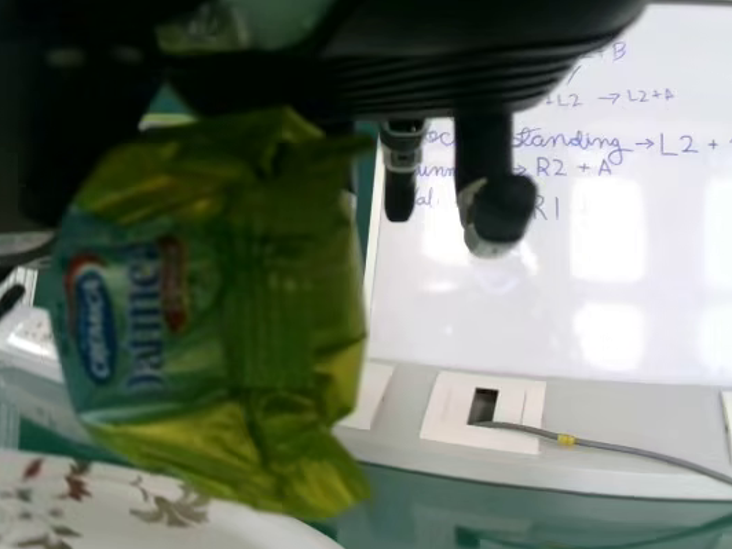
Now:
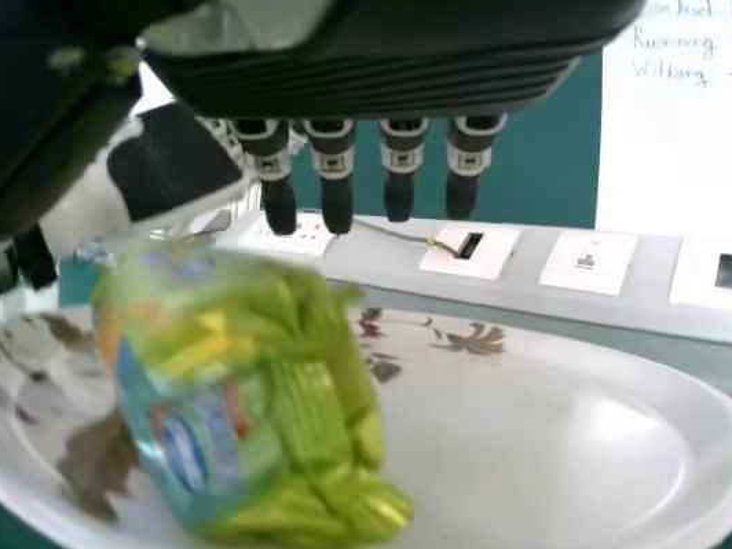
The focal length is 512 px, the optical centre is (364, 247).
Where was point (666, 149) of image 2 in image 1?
[428, 278]
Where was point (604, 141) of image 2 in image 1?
[368, 267]
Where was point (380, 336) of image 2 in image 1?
[84, 496]
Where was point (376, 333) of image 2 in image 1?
[81, 492]
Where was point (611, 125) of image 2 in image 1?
[376, 252]
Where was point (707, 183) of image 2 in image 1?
[468, 314]
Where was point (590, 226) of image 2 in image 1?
hidden
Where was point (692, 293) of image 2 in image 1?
[443, 431]
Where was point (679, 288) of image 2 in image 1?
[430, 425]
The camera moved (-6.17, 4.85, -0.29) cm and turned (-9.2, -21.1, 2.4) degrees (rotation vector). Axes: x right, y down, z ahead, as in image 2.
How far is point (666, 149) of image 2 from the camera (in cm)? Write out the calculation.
Match in image 1: (428, 278)
Lens distortion: too large to triangulate
Estimated depth ~ 50.8 cm
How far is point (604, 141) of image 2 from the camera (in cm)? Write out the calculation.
Match in image 1: (368, 267)
Lens distortion: too large to triangulate
Estimated depth ~ 55.8 cm
